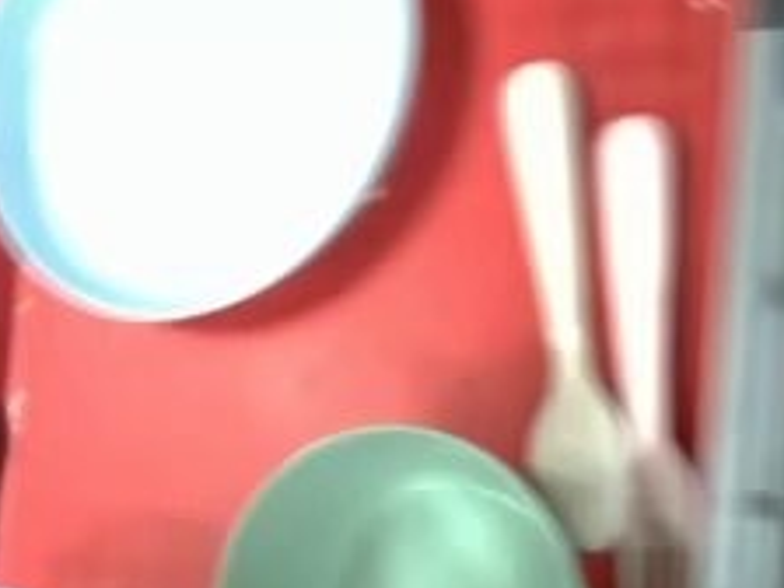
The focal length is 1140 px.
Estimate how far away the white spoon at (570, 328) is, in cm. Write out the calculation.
Real size ≈ 15.7 cm
Opposite edges: (550, 66), (588, 547)
Apparent size = sqrt((588 - 550)^2 + (547 - 66)^2) = 482 px
Distance = focal length * real size / apparent size = 1140 * 15.7 / 482 = 37.1 cm
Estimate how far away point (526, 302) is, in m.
0.374
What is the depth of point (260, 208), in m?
0.407
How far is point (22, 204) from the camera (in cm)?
42.8
